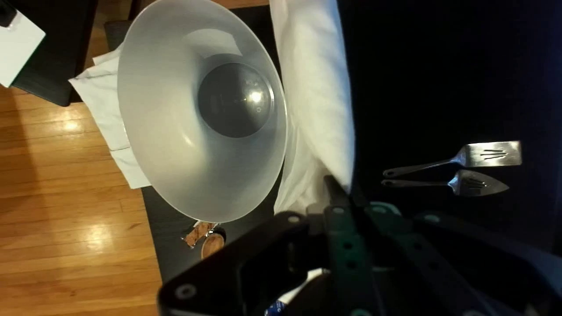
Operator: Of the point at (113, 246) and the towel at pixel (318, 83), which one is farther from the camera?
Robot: The point at (113, 246)
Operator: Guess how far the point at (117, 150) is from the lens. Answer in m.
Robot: 0.677 m
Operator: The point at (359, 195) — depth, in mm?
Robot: 144 mm
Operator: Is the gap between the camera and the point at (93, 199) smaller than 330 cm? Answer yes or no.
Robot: Yes
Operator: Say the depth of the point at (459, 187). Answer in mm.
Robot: 729 mm
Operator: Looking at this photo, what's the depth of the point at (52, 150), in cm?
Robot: 143.8 cm
